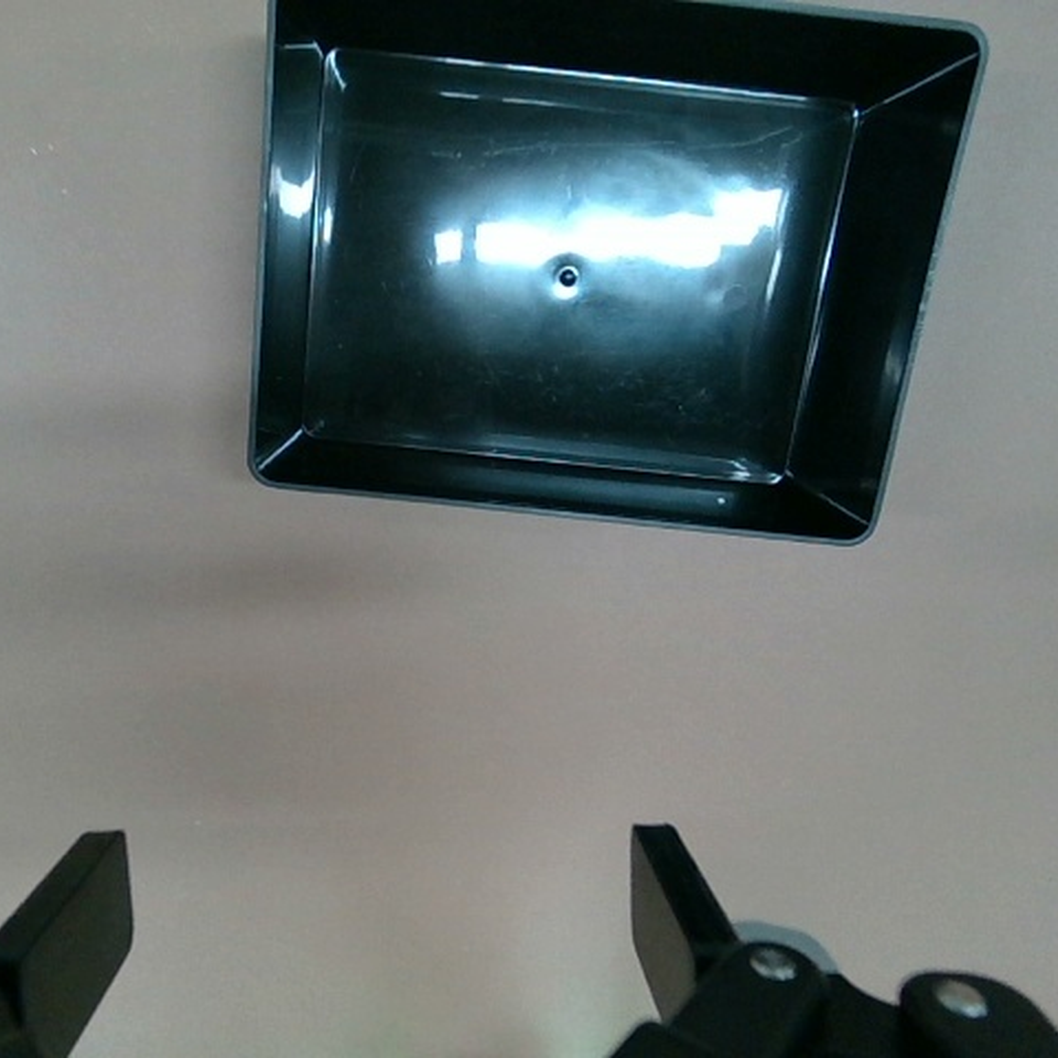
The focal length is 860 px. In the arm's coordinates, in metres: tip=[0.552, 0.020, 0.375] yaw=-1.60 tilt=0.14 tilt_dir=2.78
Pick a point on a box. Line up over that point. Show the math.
Box: at (283, 285)
Spot straight below the gripper: (441, 478)
Offset right in the picture ~ -0.083 m
Offset up in the picture ~ 0.115 m
Picture right, in the arm's axes = (cos(yaw), sin(yaw)) = (cos(-1.60), sin(-1.60)) = (-0.029, -1.000)
Picture up, in the arm's axes = (-sin(yaw), cos(yaw)) = (1.000, -0.029)
Move = offset right * picture right + offset up * picture up = -0.083 * (-0.029, -1.000) + 0.115 * (1.000, -0.029) = (0.117, 0.080) m
New position = tip + move = (0.552, 0.020) + (0.117, 0.080) = (0.669, 0.100) m
Distance to move = sqrt(0.117**2 + 0.080**2) = 0.142 m
Already lined up (within 0.02 m)? 0.142 >= 0.02, so no
